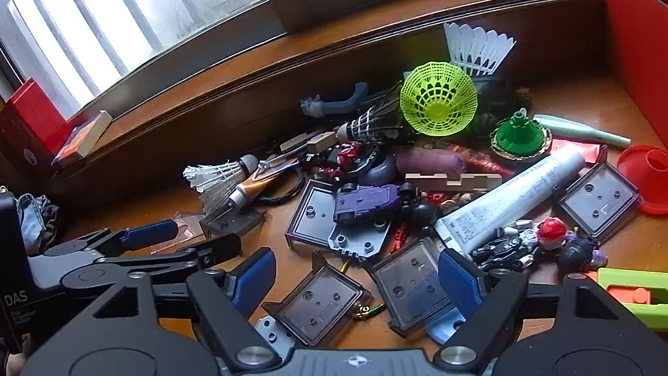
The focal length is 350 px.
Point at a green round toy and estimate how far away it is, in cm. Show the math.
Location: (438, 93)
Edges: (400, 99), (477, 99)
Size in pixels = 477 - 400 = 77 px
Actual size ≈ 6.3 cm
Depth = focal length * actual size / size in pixels = 350 * 6.3 / 77 = 28.6 cm
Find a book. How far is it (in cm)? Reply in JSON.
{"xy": [84, 135], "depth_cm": 47.1}
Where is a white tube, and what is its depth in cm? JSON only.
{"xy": [466, 228], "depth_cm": 24.0}
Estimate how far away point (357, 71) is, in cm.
35.0
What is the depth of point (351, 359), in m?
0.056
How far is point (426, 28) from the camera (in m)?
0.316
